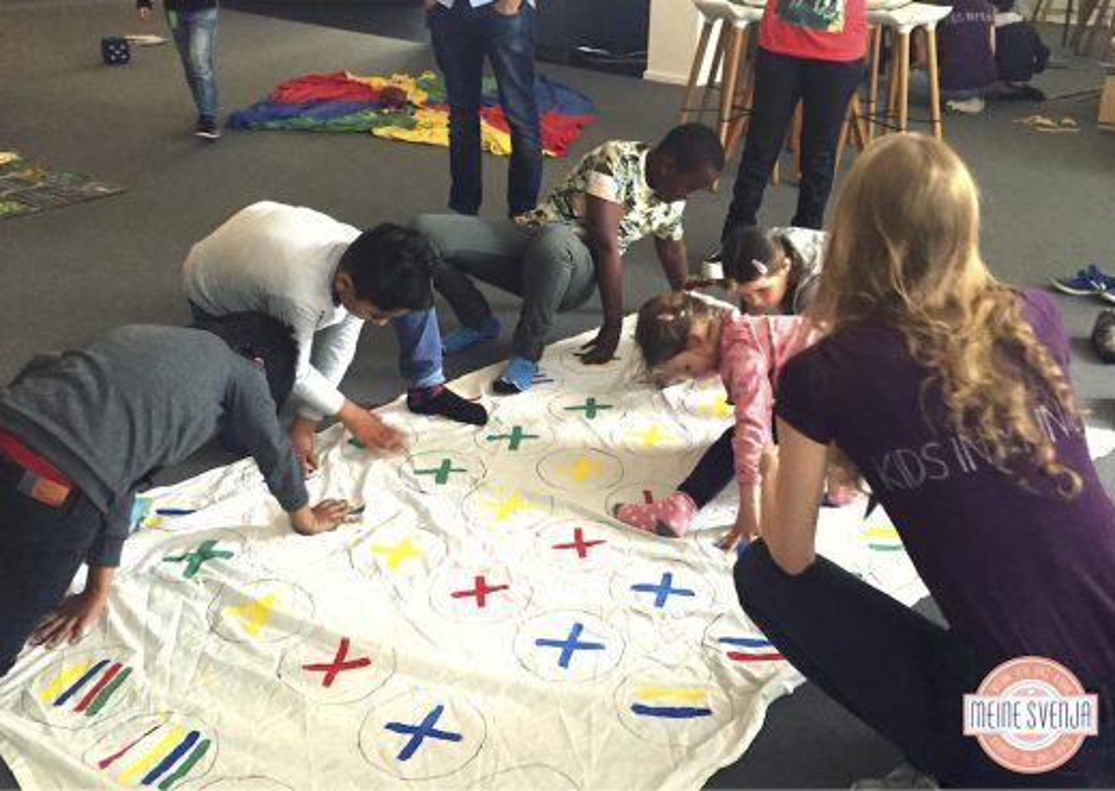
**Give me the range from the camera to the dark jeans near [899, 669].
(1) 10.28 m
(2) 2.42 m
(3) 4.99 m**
2

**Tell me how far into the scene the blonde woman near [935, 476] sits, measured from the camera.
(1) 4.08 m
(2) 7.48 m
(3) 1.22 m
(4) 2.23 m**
4

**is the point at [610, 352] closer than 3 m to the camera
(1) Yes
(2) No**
2

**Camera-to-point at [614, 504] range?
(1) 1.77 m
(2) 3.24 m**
2

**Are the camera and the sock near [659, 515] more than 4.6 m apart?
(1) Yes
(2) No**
2

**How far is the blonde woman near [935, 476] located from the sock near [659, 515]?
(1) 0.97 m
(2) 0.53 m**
1

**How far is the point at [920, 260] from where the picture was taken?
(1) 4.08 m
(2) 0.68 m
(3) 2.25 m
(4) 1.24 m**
3

